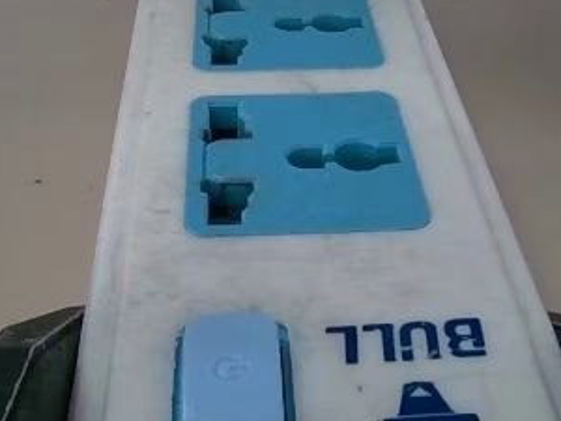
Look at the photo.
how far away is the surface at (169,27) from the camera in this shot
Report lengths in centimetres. 13.4 centimetres
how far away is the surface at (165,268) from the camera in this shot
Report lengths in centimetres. 8.8 centimetres
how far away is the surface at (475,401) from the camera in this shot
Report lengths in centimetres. 7.4 centimetres
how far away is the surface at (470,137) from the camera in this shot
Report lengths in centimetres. 11.1 centimetres
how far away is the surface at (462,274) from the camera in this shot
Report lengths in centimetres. 8.8 centimetres
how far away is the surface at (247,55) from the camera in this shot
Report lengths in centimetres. 12.7 centimetres
